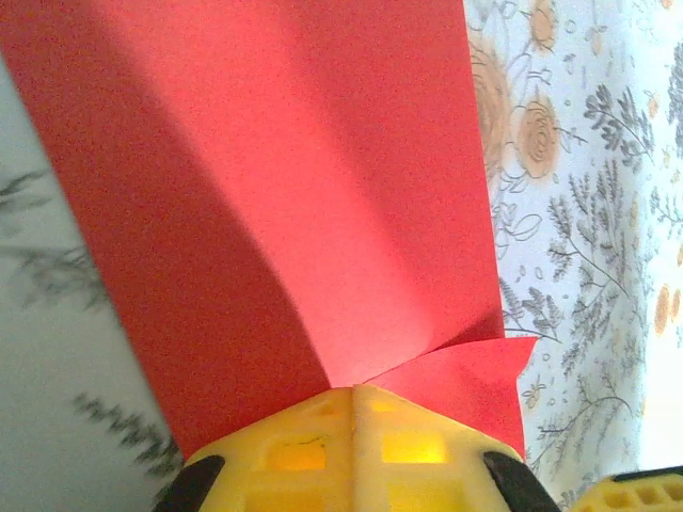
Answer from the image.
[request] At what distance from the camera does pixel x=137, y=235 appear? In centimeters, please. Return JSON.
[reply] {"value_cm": 6.3}
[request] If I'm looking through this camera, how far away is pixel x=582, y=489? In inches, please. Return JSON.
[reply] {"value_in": 8.3}
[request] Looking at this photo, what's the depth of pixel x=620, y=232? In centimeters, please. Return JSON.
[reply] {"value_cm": 21.4}
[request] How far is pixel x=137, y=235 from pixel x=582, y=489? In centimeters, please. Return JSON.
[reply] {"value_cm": 24.5}
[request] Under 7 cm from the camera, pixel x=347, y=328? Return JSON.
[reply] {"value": false}
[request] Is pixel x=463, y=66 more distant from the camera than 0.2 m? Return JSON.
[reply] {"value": false}
